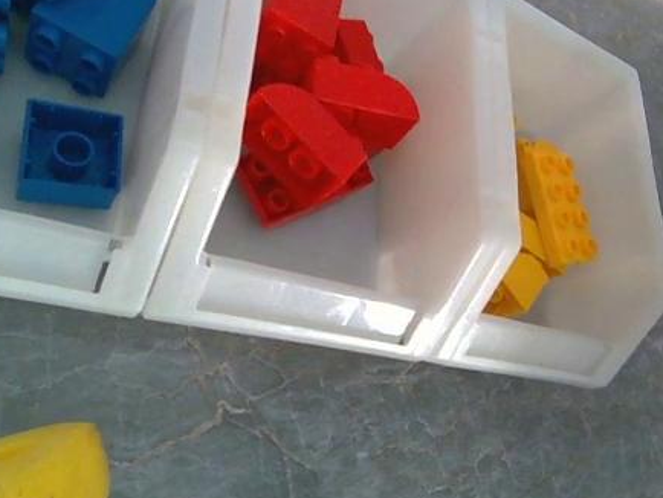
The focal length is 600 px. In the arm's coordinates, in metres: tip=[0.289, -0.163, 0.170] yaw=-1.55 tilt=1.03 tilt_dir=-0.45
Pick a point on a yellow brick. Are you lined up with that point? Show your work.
Yellow brick: pixel (526, 277)
Spot straight below the gripper: (134, 475)
Error right in the picture ≈ 0.170 m
Error up in the picture ≈ 0.097 m
Picture right, in the arm's axes = (cos(yaw), sin(yaw)) = (cos(-1.55), sin(-1.55)) = (0.021, -1.000)
Picture up, in the arm's axes = (-sin(yaw), cos(yaw)) = (1.000, 0.021)
Move = error right × picture right + error up × picture up = 0.170 × (0.021, -1.000) + 0.097 × (1.000, 0.021) = (0.101, -0.168) m
Target = tip + move = (0.289, -0.163) + (0.101, -0.168) = (0.390, -0.331) m
Distance to move = √(0.101² + (-0.168)²) = 0.196 m
Lined up (within 0.02 m)? 0.196 ≥ 0.02, so no
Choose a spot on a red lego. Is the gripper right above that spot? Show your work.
Red lego: pixel (370, 101)
Spot straight below the gripper: (134, 475)
Error right in the picture ≈ 0.056 m
Error up in the picture ≈ 0.144 m
Picture right, in the arm's axes = (cos(yaw), sin(yaw)) = (cos(-1.55), sin(-1.55)) = (0.021, -1.000)
Picture up, in the arm's axes = (-sin(yaw), cos(yaw)) = (1.000, 0.021)
Move = error right × picture right + error up × picture up = 0.056 × (0.021, -1.000) + 0.144 × (1.000, 0.021) = (0.145, -0.053) m
Target = tip + move = (0.289, -0.163) + (0.145, -0.053) = (0.434, -0.216) m
Distance to move = √(0.145² + (-0.053)²) = 0.154 m
Lined up (within 0.02 m)? 0.154 ≥ 0.02, so no
